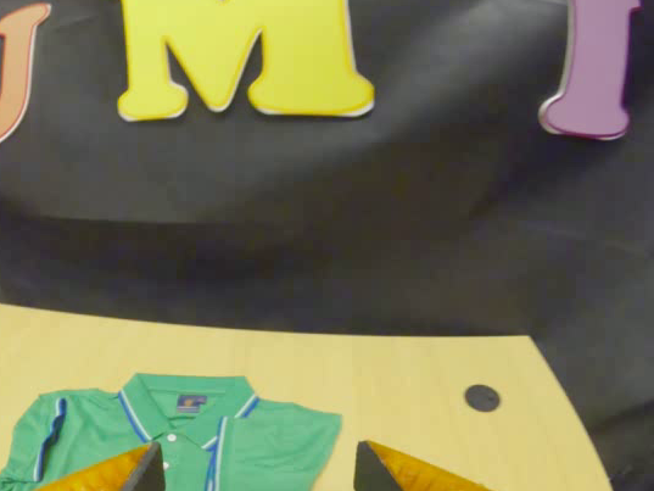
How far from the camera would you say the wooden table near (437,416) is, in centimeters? 42.1 cm
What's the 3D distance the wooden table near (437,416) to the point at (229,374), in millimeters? 273 mm
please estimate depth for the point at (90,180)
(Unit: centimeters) 50.7 cm
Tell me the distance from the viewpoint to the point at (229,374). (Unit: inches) 18.4 in
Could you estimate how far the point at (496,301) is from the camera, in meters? 0.566 m
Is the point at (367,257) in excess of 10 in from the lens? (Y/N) Y
